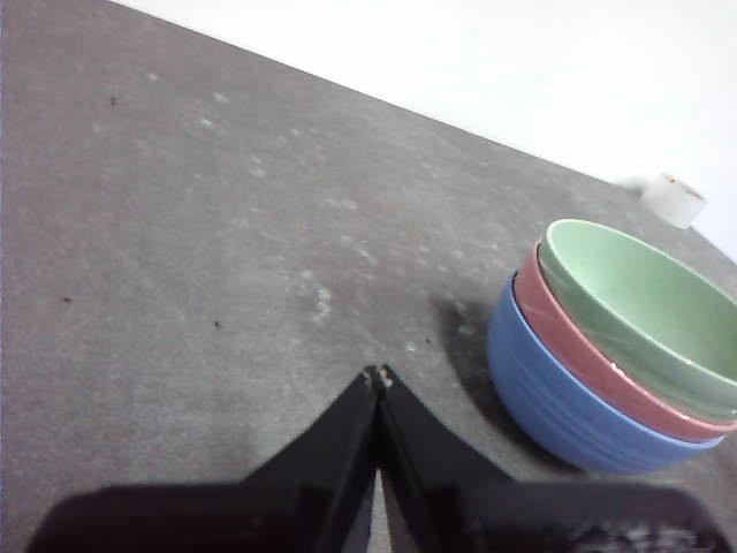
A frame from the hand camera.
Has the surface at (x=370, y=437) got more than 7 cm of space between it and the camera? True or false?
True.
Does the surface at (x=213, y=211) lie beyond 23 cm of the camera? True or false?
True.
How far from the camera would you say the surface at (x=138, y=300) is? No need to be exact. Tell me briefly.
Depth: 28 cm.
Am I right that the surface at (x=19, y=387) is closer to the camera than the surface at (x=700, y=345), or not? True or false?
True.
